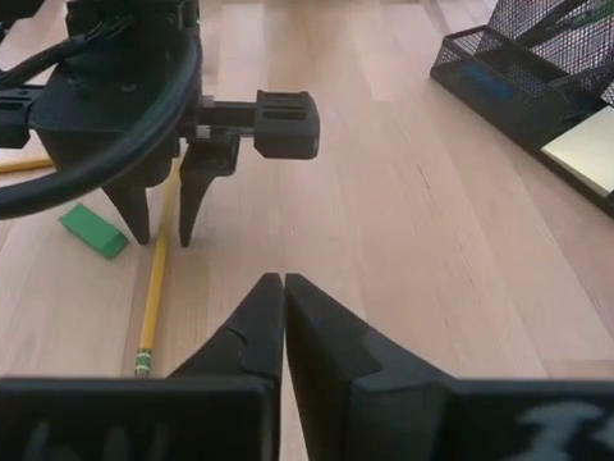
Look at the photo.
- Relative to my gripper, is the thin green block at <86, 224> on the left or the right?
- Left, judging by the image.
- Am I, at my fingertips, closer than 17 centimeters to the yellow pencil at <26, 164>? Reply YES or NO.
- NO
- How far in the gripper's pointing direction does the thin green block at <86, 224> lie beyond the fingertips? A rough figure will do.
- 17 centimeters along the approach axis.
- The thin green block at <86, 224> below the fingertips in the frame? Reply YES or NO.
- NO.
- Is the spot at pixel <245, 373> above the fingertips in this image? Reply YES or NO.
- NO.
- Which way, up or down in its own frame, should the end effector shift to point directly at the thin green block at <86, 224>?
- You'd move down.
